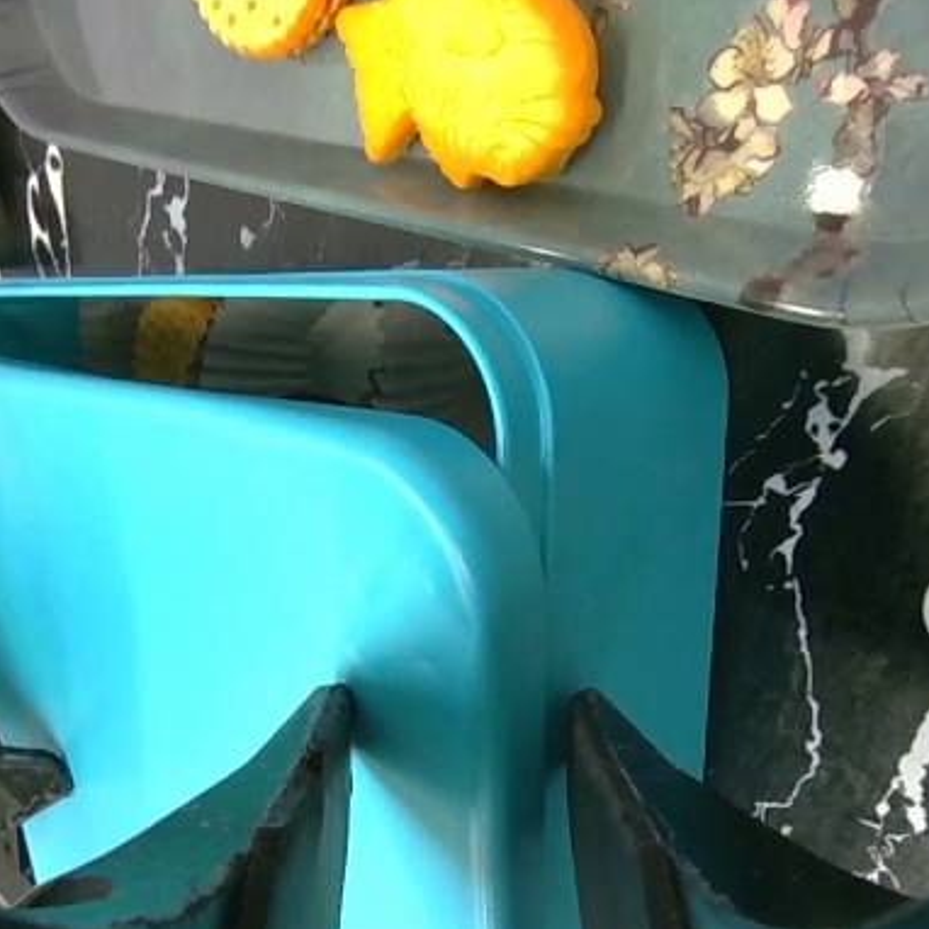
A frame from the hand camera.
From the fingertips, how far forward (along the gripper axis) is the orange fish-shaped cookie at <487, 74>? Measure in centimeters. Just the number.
8.1

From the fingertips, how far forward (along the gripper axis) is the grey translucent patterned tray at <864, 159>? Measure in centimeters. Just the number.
5.5

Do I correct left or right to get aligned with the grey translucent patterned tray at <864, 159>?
right

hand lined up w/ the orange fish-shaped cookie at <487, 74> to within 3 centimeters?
no

